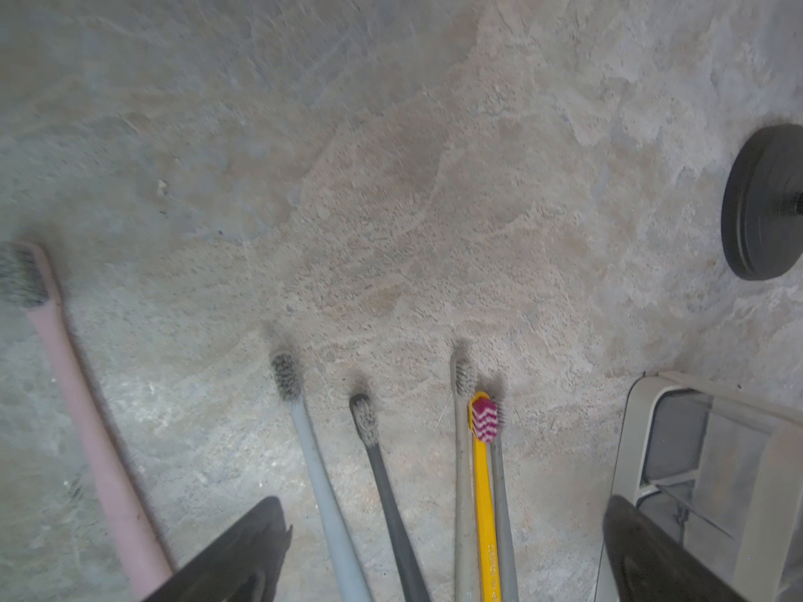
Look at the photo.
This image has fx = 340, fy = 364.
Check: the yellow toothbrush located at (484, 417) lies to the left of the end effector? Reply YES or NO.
NO.
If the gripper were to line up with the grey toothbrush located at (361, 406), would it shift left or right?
Left.
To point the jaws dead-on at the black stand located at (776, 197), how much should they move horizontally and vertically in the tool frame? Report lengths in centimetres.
Right 25.1 cm, then up 4.8 cm.
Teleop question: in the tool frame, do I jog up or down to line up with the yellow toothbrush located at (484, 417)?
Down.
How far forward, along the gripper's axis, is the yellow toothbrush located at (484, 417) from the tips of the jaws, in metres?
0.075 m.
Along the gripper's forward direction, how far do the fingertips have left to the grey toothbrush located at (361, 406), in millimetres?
58 mm.
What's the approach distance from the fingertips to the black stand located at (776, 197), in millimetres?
203 mm.
